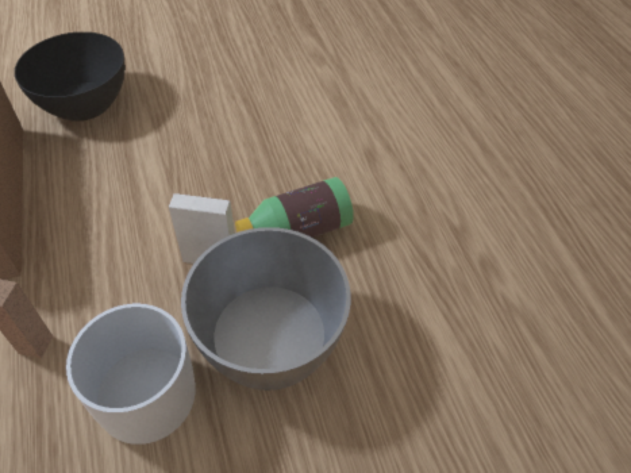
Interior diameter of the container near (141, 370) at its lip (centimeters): 8.9 cm
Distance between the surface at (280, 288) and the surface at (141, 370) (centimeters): 15.7 cm
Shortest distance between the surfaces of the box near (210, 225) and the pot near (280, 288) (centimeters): 1.3 cm
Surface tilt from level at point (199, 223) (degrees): 90°
